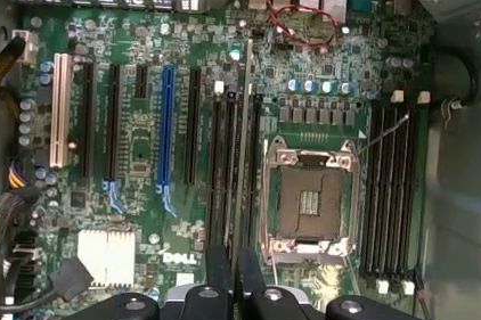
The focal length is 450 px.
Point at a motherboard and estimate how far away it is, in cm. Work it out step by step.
Location: (179, 134)
Endpoints: (17, 168), (424, 147)
Apparent size = sqrt((424 - 17)^2 + (168 - 147)^2) = 408 px
True size: about 31.2 cm
Depth = focal length * true size / apparent size = 450 * 31.2 / 408 = 34.4 cm
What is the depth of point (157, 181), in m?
0.34
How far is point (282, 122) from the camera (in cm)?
35.0
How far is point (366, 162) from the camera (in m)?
0.35
